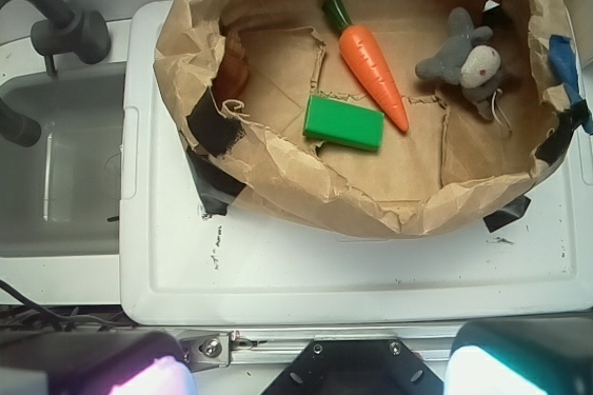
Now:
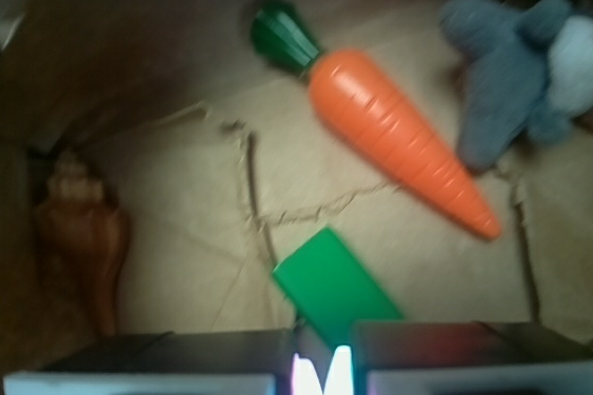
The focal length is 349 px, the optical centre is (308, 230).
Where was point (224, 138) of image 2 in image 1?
[313, 48]
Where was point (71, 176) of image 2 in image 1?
[235, 39]
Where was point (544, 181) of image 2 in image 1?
[461, 114]
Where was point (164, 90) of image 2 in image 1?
[289, 18]
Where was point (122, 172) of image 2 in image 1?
[254, 50]
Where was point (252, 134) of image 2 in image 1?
[326, 51]
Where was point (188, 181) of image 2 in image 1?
[287, 64]
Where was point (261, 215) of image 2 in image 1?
[319, 90]
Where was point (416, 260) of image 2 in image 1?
[388, 132]
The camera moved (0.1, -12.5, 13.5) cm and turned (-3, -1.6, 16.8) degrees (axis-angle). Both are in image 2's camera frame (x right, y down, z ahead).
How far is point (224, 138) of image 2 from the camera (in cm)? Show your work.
In image 1: (313, 48)
Lens distortion: small
Without the rotation = (313, 48) rotated by (3, 1.6, -16.8) degrees = (266, 30)
Parallax in y = 30 - 138 = -108 px
Pixels from centre = 30 - 230 = -200 px
Depth = (focal length × move down - pixels from centre × move ahead) / parallax = (349 × (-12.5) - (-200) × 13.5) / (-108) = (-4362.5 - (-2700)) / (-108) = -1662.5 / (-108) = 15.4 cm
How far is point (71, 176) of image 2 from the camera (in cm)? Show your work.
In image 1: (235, 39)
Lens distortion: too large to triangulate
Depth ≈ 13.9 cm
